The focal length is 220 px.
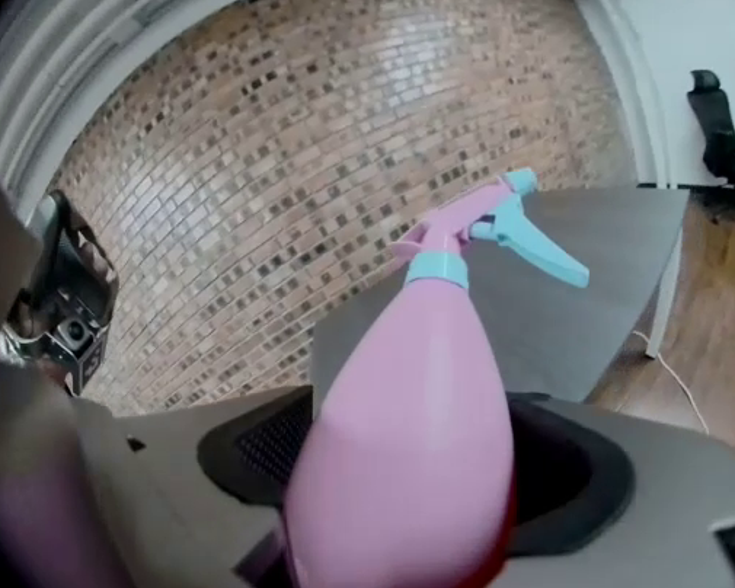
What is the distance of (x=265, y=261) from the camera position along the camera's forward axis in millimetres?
939

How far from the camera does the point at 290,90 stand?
2.335ft

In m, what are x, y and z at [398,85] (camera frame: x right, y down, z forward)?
(0.104, -0.950, 0.750)

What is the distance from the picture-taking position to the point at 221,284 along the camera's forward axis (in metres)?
0.939

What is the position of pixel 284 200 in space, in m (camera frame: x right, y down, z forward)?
(-0.359, -0.390, 0.871)

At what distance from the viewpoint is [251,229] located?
2.910ft

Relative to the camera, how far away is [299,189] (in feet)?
2.839

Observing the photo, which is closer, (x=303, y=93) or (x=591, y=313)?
(x=591, y=313)

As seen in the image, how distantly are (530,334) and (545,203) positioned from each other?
27.80 inches

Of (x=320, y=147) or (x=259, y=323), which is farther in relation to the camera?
(x=259, y=323)

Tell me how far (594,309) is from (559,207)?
0.559 m

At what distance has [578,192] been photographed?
569mm

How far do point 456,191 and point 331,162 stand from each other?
60.7cm

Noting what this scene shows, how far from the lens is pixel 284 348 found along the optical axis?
1.077m

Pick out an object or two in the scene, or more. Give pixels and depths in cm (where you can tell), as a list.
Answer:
- pink spray bottle (399, 412)
- desk (578, 309): 28.5 cm

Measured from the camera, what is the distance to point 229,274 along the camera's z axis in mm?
931

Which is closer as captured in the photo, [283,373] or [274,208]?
[274,208]

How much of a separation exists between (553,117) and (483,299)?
1.526 meters
